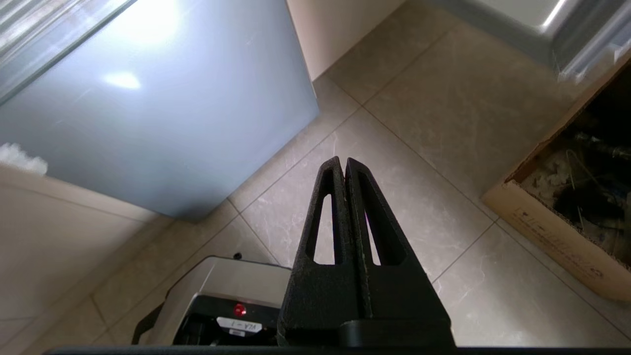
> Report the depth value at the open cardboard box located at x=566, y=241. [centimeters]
Its depth is about 80.7 cm.
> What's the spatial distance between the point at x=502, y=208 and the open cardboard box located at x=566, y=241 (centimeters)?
About 19.1 cm.
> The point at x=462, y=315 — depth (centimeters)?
98.4 cm, roughly.
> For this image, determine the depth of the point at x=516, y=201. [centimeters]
Somewhere near 85.4 cm.
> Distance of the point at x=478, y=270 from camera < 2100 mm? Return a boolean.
True
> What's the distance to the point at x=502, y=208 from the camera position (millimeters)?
That's 970 mm.
